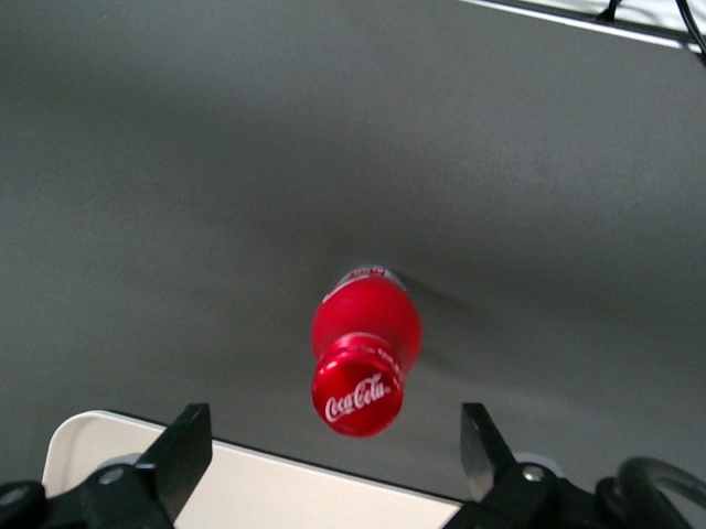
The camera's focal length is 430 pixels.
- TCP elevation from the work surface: 155 mm
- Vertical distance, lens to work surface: 306 mm
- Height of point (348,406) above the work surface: 184 mm
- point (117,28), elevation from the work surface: 0 mm
